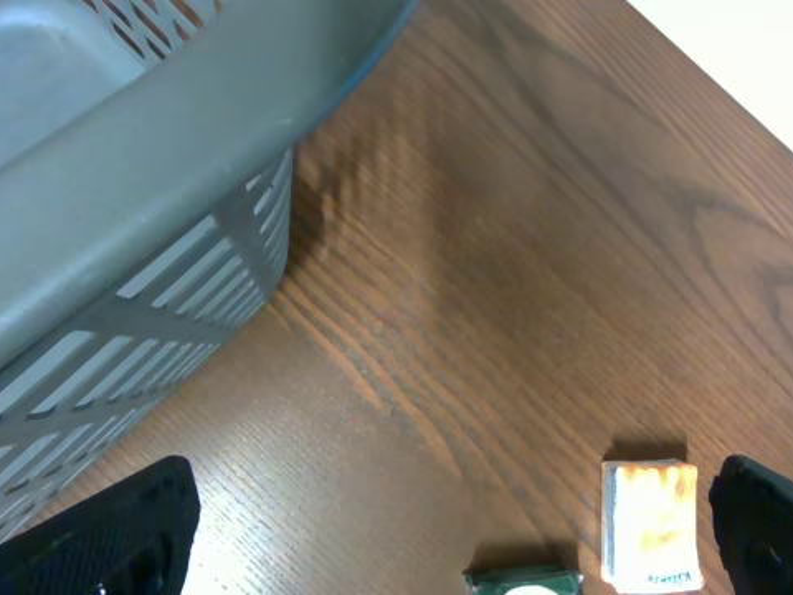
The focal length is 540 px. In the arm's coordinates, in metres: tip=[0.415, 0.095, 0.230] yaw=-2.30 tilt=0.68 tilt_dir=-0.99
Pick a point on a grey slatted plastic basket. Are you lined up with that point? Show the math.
Grey slatted plastic basket: pixel (106, 156)
Where the gripper would land if lowered vertically: (365, 429)
Gap right in the image ~ -0.055 m
Gap up in the image ~ 0.051 m
Image right, in the arm's axes = (cos(yaw), sin(yaw)) = (cos(-2.30), sin(-2.30)) = (-0.666, -0.746)
Image up, in the arm's axes = (-sin(yaw), cos(yaw)) = (0.746, -0.666)
Move = gap right * image right + gap up * image up = -0.055 * (-0.666, -0.746) + 0.051 * (0.746, -0.666) = (0.075, 0.007) m
New position = tip + move = (0.415, 0.095) + (0.075, 0.007) = (0.490, 0.102) m
Length of the move = sqrt(0.075**2 + 0.007**2) = 0.075 m
Lined up (within 0.02 m)? 0.075 >= 0.02, so no
